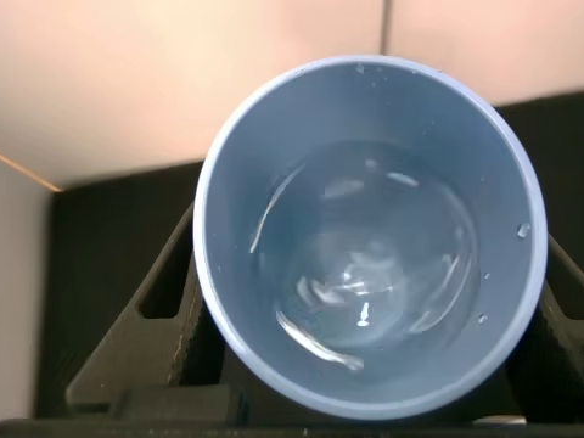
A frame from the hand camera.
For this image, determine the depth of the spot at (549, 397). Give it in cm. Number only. 7.4
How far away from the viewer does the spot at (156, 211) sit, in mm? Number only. 451
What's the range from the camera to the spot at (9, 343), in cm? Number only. 39.1
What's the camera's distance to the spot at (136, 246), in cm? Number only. 43.8
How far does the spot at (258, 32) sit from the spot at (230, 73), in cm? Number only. 5.0
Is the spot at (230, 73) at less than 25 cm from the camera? No.
